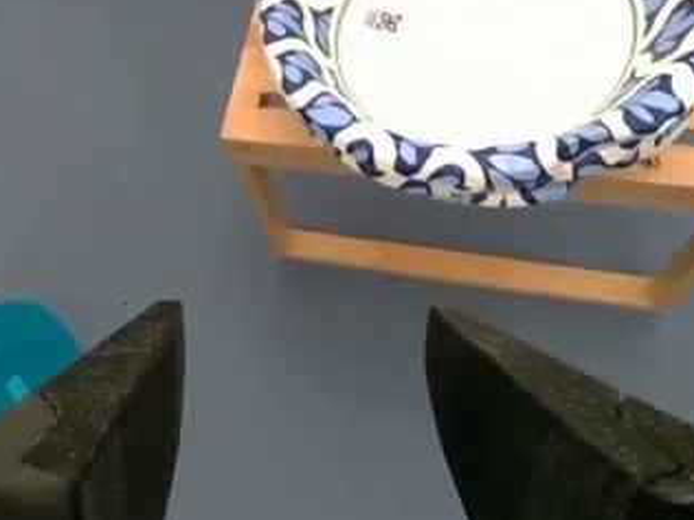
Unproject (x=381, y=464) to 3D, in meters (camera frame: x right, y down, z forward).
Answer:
(0.019, 0.126, 0.457)

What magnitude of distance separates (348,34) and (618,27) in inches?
4.56

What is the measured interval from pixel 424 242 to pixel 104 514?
0.453 metres

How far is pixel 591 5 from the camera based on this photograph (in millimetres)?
325

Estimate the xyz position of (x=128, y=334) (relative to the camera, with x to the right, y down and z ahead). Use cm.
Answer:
(-2.9, 1.0, 9.2)

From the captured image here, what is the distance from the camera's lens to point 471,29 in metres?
0.332

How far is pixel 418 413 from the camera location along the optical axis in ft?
1.532

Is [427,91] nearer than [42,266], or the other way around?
[427,91]

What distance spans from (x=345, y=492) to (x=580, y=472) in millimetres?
401

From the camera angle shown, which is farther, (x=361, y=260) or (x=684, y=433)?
(x=361, y=260)

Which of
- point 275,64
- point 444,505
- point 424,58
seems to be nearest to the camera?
point 275,64

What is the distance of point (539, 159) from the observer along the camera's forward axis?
26.2 cm

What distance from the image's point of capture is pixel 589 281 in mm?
487

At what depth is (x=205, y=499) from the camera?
454mm

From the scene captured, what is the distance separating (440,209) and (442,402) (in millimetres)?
425

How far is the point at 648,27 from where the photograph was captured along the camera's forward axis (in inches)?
11.92

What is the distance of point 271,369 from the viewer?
0.483 metres

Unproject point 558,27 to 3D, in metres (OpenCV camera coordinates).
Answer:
(0.092, -0.103, 0.325)

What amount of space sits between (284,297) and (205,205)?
0.098 metres

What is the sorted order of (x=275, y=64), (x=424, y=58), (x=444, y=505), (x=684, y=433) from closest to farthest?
(x=684, y=433) → (x=275, y=64) → (x=424, y=58) → (x=444, y=505)

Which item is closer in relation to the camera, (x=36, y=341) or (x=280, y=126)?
(x=280, y=126)

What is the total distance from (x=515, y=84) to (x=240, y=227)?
0.262m

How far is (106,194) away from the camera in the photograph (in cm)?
54.4
